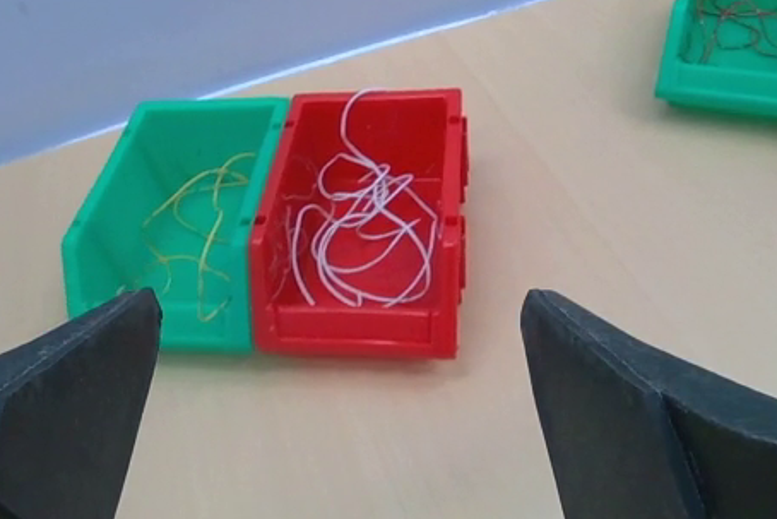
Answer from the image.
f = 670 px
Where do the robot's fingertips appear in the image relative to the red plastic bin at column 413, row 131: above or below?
below
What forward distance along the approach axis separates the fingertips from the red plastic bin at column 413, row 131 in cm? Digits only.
27.4
